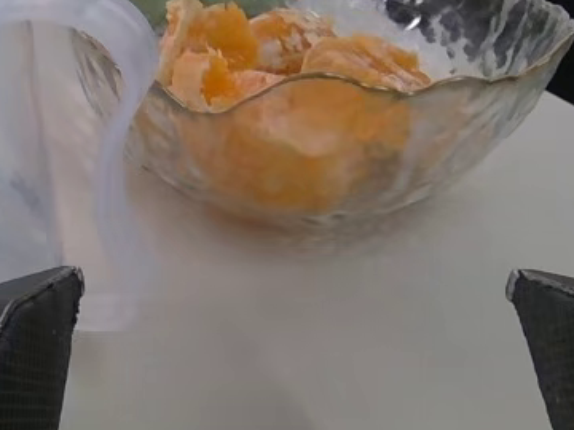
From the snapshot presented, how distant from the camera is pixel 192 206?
0.632 ft

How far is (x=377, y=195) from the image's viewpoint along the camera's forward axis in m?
0.20

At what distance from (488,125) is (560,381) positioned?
4.63 inches

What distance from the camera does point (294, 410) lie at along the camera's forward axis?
0.15 metres

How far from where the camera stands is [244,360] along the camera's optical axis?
15.5cm

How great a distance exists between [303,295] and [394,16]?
15.3cm

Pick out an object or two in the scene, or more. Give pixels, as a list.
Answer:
- glass bowl (359, 97)

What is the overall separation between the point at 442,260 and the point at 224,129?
7.7cm

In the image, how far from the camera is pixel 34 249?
0.16 meters

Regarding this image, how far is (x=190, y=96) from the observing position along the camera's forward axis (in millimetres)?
185

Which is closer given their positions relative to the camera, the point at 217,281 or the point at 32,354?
the point at 32,354

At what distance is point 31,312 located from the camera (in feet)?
0.24

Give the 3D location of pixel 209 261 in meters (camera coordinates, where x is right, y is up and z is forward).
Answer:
(-0.022, -0.013, 0.177)

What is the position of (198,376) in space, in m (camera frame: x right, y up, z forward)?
(-0.021, -0.039, 0.148)

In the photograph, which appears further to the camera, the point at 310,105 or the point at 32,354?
the point at 310,105

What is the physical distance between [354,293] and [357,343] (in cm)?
1.7

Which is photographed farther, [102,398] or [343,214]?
[343,214]

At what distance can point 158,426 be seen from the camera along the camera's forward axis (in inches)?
5.36
